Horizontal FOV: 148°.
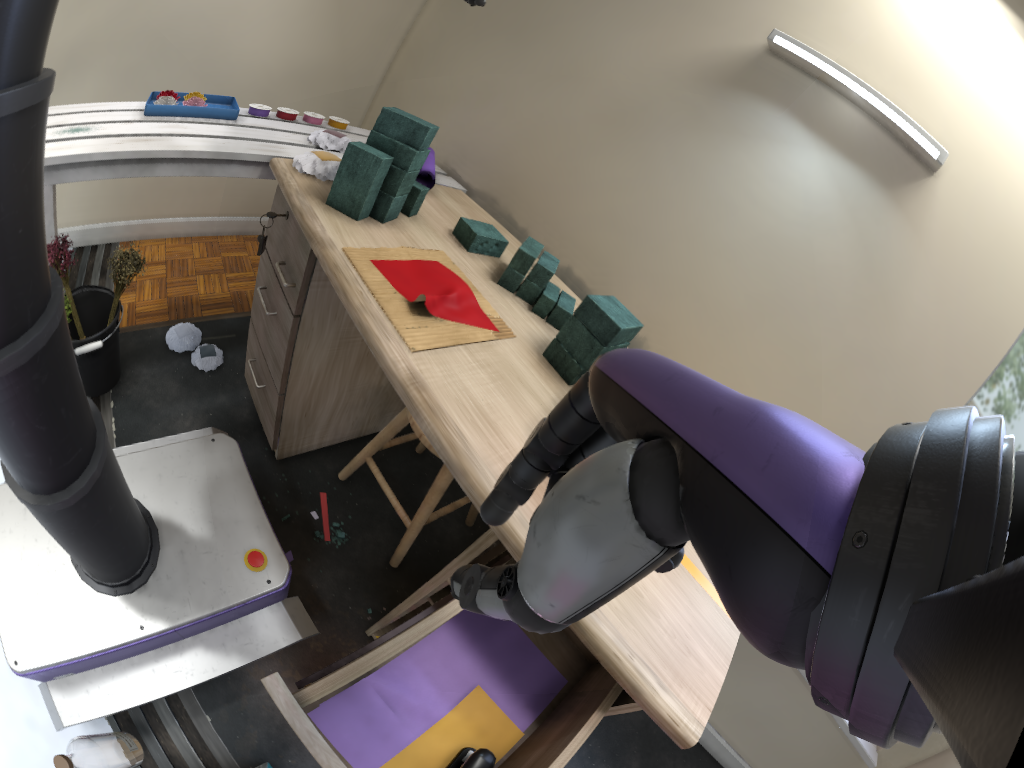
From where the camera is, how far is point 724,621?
42.5 cm

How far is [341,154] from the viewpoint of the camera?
2.919ft

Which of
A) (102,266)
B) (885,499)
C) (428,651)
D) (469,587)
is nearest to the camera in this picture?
(885,499)

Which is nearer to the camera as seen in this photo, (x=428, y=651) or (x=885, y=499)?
(x=885, y=499)

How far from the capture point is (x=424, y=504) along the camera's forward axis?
2.937 feet

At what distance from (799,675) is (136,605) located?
1.61 m

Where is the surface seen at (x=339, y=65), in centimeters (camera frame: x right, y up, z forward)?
(-77.0, 142.1, 123.9)

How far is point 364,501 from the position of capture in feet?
3.58

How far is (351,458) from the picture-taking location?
116.7cm

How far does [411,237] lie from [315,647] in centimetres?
96.2

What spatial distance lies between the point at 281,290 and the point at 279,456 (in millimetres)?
530

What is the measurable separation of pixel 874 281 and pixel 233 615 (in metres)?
1.44

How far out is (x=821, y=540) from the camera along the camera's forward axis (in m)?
0.06

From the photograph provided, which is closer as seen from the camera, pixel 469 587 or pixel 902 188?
pixel 469 587

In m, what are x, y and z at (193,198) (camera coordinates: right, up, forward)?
(-1.458, 0.849, 1.251)

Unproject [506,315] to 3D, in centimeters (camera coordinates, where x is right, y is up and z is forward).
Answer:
(-1.0, 12.1, 69.2)

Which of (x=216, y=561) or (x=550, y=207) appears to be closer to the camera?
(x=216, y=561)

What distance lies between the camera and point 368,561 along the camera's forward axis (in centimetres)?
96.5

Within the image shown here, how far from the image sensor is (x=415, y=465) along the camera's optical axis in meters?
1.29

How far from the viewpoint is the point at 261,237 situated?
66.9 centimetres

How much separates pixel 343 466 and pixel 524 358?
80.0cm

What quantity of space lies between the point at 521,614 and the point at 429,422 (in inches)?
11.81

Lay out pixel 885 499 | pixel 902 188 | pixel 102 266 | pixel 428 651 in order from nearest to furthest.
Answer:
pixel 885 499 → pixel 428 651 → pixel 902 188 → pixel 102 266
